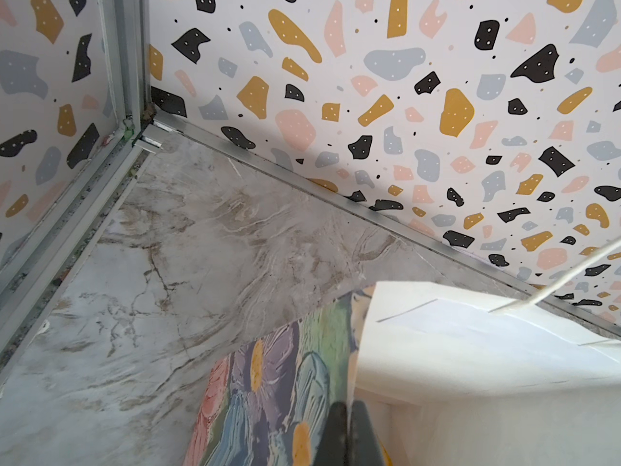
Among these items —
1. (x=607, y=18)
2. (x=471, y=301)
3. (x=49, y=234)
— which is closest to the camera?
(x=471, y=301)

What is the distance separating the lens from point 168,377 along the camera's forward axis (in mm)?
313

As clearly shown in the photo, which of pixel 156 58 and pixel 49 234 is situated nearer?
pixel 49 234

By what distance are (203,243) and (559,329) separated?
0.345 meters

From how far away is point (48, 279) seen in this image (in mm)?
337

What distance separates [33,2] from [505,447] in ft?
1.553

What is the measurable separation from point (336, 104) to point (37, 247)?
355 mm

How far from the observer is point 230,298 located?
0.368m

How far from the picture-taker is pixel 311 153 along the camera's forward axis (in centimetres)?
47.7

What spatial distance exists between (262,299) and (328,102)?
239 millimetres

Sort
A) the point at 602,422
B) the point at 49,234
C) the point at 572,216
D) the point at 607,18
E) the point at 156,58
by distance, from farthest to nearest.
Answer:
the point at 572,216
the point at 156,58
the point at 49,234
the point at 607,18
the point at 602,422

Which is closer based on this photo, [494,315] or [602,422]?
[494,315]

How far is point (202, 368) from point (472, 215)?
17.37 inches

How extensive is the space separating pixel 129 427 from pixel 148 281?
0.405 ft

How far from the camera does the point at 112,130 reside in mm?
458

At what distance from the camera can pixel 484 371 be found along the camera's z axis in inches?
7.63

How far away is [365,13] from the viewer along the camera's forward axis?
325 millimetres

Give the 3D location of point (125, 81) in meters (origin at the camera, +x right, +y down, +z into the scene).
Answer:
(-0.215, -0.166, 0.412)

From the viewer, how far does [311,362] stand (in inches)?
4.60

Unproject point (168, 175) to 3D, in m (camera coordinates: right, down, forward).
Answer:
(-0.168, -0.065, 0.413)

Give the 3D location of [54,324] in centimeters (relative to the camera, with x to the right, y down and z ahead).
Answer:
(-22.0, 7.4, 30.5)

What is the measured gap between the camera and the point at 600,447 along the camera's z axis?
0.539 feet

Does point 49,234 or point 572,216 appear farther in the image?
point 572,216
